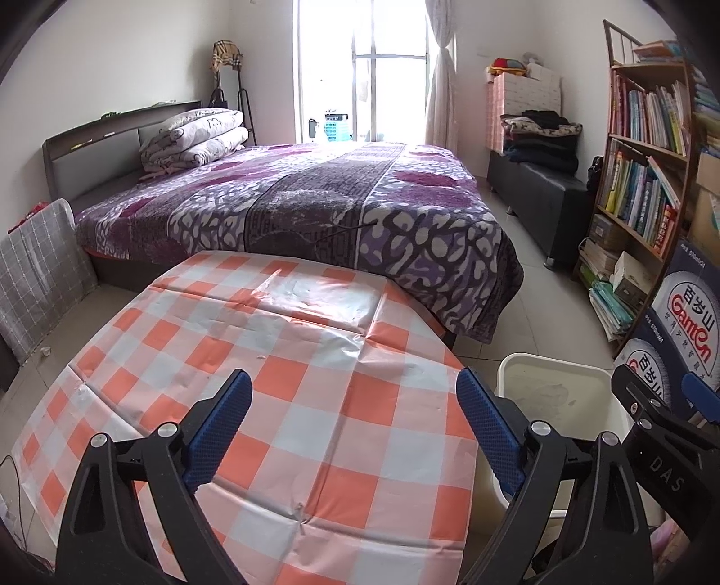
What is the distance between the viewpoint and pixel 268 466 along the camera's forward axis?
0.224m

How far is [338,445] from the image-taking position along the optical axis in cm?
24.7

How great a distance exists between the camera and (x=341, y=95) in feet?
7.102

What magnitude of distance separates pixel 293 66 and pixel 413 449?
2898 millimetres

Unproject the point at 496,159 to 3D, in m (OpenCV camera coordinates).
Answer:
(1.105, -1.080, 1.769)

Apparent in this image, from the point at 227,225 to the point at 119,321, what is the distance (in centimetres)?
33.1

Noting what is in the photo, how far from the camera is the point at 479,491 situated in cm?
21.2

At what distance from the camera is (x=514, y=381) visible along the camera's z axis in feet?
1.121

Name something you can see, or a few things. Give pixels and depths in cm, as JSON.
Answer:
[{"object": "glossy checked tablecloth", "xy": [288, 324], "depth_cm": 37.6}]

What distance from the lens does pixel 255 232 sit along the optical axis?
22.47 inches

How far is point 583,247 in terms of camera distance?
0.843 metres

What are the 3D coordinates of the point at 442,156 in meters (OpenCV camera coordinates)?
(0.416, -0.672, 1.151)

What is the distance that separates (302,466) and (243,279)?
0.351m

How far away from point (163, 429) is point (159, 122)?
2.415 m

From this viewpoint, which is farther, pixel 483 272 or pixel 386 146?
pixel 386 146

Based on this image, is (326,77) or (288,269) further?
(326,77)

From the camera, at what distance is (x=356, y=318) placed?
0.397 m

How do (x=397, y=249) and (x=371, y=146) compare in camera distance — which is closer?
(x=397, y=249)
